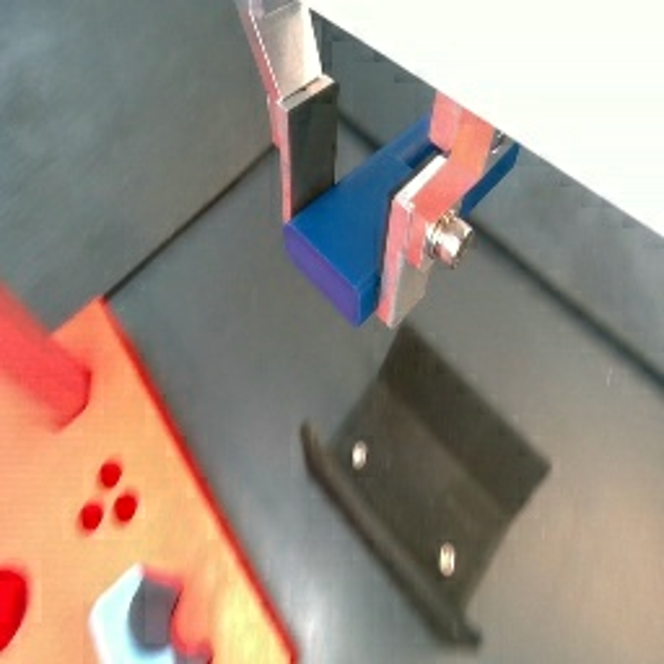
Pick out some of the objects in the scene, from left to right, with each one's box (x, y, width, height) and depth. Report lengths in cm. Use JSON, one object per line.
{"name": "orange board", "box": [0, 301, 293, 363], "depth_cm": 24.2}
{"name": "black metal bracket", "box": [301, 327, 249, 319], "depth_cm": 28.6}

